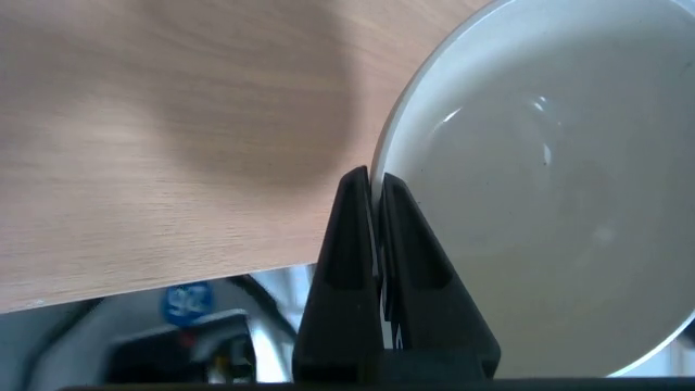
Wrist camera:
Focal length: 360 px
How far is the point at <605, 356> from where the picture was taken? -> roughly 0.149m
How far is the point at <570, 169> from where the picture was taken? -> roughly 0.171m
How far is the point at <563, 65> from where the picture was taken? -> roughly 0.146m
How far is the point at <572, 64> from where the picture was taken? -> roughly 0.145m
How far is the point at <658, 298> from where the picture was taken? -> roughly 0.147m
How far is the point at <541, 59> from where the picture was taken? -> roughly 0.144m
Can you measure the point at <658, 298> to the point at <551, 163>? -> roughly 0.072m
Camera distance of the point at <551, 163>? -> roughly 0.172m
